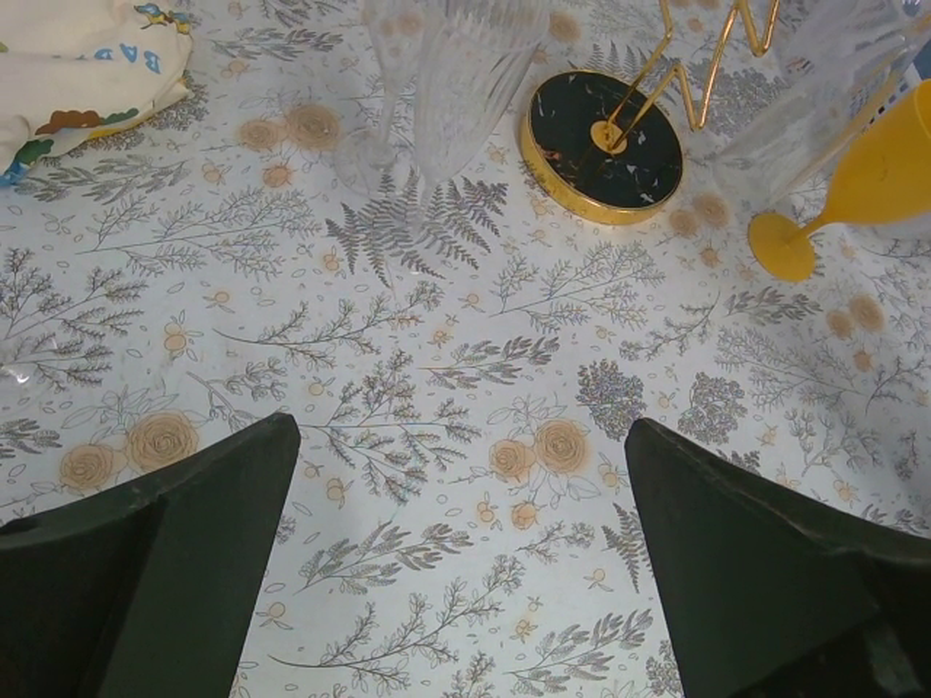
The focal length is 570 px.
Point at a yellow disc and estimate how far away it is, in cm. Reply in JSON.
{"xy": [787, 255], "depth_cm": 53.6}
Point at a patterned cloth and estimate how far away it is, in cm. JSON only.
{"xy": [460, 556], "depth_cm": 36.3}
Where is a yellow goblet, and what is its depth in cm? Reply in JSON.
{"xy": [880, 182], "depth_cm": 41.4}
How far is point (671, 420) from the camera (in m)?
0.440
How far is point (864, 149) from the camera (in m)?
0.422
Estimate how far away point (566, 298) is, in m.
0.453
